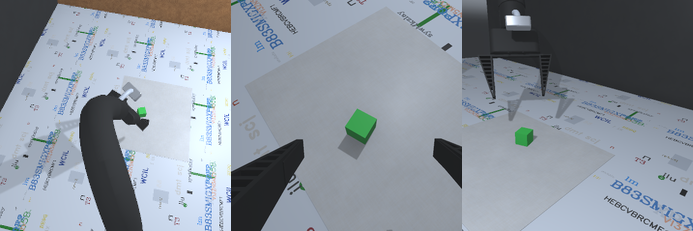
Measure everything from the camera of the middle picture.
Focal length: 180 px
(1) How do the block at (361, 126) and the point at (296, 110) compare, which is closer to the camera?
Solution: block at (361, 126)
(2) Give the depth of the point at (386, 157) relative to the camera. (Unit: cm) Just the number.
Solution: 23.6
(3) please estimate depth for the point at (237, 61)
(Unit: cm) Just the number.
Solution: 33.3
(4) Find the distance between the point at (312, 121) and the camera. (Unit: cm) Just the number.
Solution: 26.8
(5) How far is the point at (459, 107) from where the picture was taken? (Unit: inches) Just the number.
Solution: 10.0
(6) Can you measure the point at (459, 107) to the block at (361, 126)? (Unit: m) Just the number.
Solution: 0.155
